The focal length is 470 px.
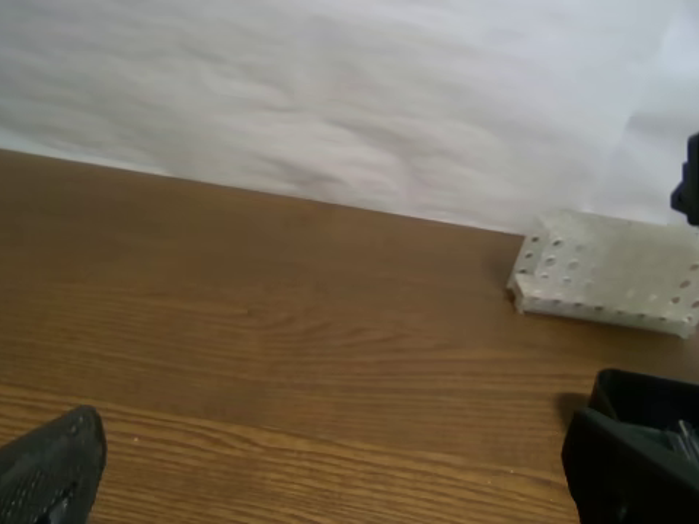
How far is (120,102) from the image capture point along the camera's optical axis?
0.562 meters

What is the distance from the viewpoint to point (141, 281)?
420 mm

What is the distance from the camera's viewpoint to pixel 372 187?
0.618 m

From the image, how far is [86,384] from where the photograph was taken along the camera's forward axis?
1.018 ft

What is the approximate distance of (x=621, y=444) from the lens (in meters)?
0.079

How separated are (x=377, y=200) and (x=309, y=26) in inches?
8.82

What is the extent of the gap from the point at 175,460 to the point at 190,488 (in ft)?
0.070

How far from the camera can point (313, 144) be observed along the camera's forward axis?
0.588m

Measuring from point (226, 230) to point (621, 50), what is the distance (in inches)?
19.03

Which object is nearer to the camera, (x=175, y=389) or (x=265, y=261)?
(x=175, y=389)

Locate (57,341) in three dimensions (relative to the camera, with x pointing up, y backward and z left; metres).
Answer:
(-0.059, -0.340, 0.217)

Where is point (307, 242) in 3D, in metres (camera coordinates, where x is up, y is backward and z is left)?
(0.022, -0.534, 0.047)

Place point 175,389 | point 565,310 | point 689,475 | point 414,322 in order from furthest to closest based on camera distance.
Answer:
1. point 565,310
2. point 414,322
3. point 175,389
4. point 689,475

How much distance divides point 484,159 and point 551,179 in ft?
0.296

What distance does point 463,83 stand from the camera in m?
0.551

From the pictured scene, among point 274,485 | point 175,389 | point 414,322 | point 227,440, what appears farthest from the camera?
point 414,322

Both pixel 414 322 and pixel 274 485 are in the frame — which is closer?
pixel 274 485

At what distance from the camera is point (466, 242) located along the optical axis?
600mm

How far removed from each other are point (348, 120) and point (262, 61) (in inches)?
4.70

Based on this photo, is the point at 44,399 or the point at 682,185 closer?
the point at 44,399

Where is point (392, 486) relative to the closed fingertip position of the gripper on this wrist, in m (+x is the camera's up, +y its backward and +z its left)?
(-0.100, -0.188, -0.029)

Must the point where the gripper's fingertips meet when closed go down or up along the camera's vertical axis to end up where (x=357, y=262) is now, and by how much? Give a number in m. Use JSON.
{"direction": "up", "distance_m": 0.035}

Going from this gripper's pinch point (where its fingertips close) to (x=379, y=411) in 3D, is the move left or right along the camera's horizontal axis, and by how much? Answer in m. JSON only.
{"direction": "right", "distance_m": 0.025}

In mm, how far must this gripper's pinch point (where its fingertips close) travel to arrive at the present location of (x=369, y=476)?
214

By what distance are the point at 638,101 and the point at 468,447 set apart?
1.540ft

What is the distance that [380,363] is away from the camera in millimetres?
379

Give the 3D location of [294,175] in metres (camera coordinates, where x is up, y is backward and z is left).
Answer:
(0.112, -0.609, 0.071)
